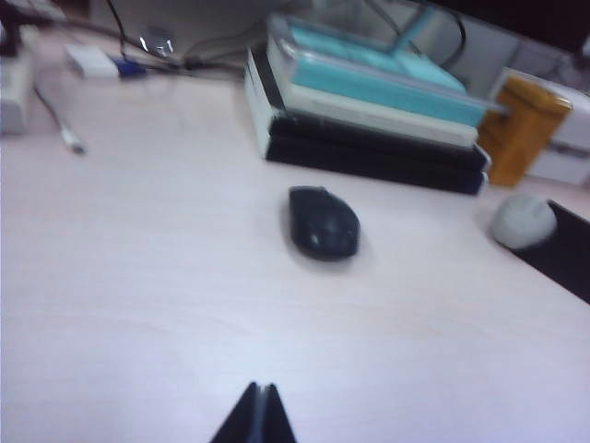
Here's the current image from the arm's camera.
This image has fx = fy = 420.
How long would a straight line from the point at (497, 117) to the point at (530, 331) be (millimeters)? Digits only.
342
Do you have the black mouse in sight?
yes
